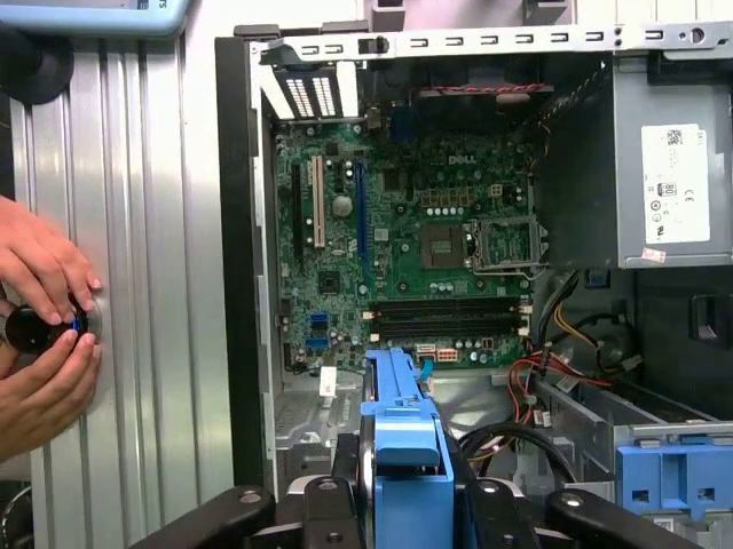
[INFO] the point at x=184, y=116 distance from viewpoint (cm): 45.5
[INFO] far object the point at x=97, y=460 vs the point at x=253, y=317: point at x=97, y=460
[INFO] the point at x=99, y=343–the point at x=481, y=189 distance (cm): 41.5
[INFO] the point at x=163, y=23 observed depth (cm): 42.0
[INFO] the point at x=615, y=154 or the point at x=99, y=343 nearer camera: point at x=615, y=154
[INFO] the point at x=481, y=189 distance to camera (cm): 43.6
